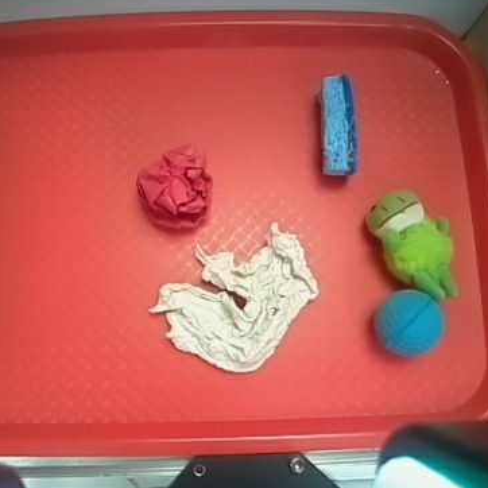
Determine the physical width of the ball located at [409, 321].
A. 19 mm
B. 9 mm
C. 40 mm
C

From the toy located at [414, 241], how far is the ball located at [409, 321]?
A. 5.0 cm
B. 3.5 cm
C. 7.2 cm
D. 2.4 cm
A

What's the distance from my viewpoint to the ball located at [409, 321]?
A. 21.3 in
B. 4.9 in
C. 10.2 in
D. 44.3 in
C

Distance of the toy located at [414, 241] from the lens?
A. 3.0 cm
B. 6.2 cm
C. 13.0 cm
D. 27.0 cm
D

